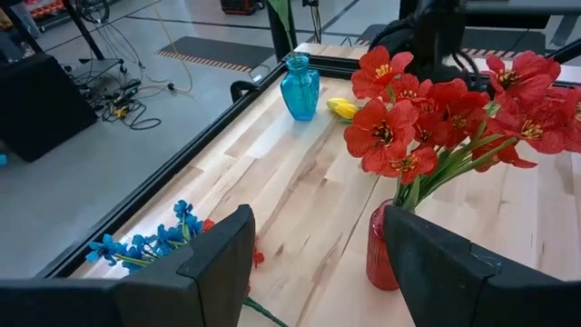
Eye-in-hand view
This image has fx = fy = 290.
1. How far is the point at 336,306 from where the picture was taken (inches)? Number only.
14.2
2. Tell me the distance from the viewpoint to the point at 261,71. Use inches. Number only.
104.9
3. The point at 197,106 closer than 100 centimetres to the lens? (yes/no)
No
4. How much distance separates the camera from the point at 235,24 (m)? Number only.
3.603
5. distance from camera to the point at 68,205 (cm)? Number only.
180.6
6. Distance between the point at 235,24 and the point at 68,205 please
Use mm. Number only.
2771
